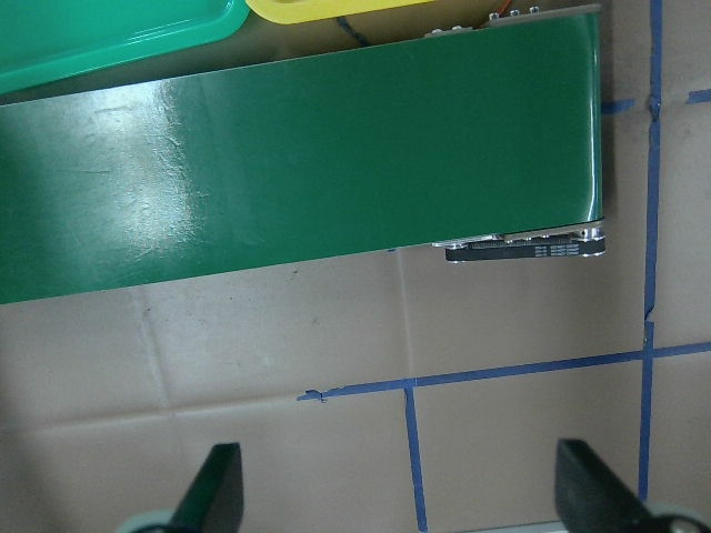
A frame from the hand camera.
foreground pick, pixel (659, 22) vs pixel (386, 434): Pixel (659, 22)
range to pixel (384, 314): 50 cm
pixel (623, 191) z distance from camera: 46 cm
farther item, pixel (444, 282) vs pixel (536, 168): Pixel (444, 282)
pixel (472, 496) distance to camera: 56 cm
